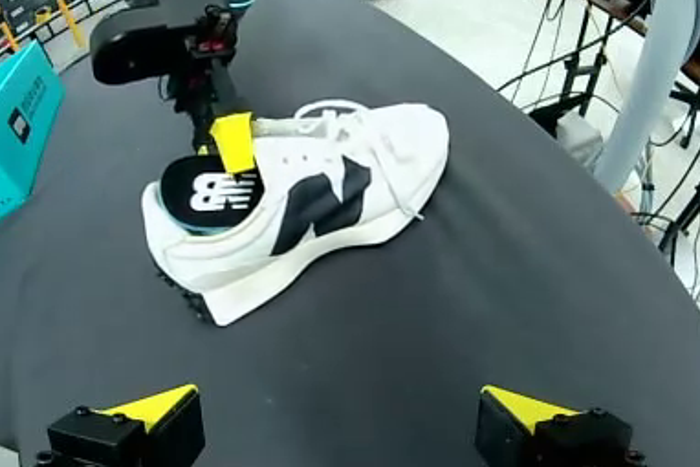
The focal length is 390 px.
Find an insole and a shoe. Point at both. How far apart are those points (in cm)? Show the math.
Insole: at (207, 200), depth: about 26.0 cm
Shoe: at (350, 173), depth: about 29.1 cm
Offset across the image: about 10.4 cm
Depth offset = 29.1 - 26.0 = 3.1 cm
Distance = sqrt(offset across the image^2 + depth offset^2) = sqrt(10.4^2 + 3.1^2) = 10.9 cm
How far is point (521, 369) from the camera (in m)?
0.261
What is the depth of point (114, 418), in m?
0.067
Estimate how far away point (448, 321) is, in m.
0.291
